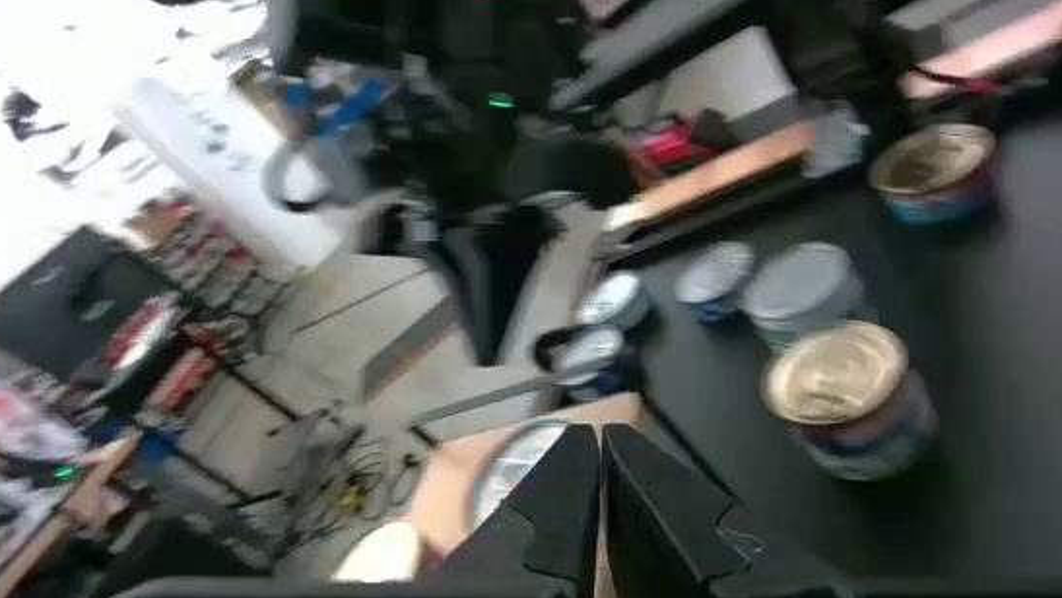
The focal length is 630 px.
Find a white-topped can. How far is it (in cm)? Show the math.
Location: (804, 296)
Edges: (746, 312), (854, 275)
Size in pixels = √((854 − 746)² + (312 − 275)²) = 114 px
True size ≈ 8.6 cm
Distance from the camera = focal length × true size ÷ size in pixels = 630 × 8.6 ÷ 114 = 47.5 cm
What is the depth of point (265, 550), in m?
2.744
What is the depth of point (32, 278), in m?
2.553
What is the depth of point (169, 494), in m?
2.575
